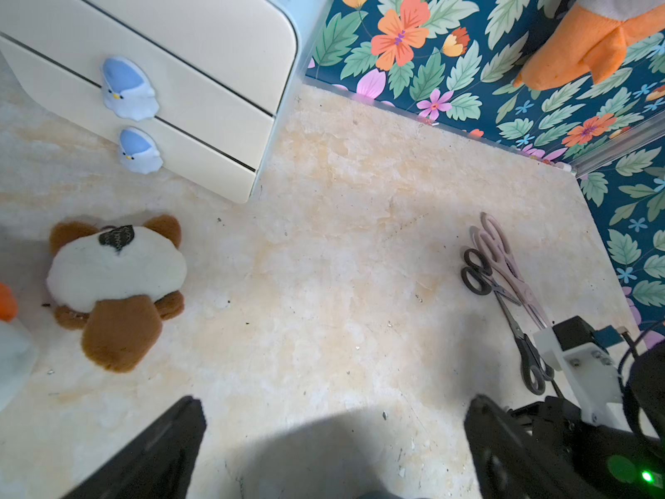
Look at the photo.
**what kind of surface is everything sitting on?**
a pale, marbled tabletop

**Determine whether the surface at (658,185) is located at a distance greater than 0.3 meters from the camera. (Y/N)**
Y

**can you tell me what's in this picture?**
a pale, marbled tabletop seen from above, with a brown and white plush toy, a small drawer unit with bird-shaped knobs, some scissors and part of a gripper in view.

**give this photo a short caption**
plush toy and scissors on a tabletop

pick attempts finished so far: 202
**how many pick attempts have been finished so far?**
202 pick attempts have been finished so far.

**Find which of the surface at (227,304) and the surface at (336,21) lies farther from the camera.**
The surface at (336,21)

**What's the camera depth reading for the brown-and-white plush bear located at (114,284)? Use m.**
Around 0.177 meters

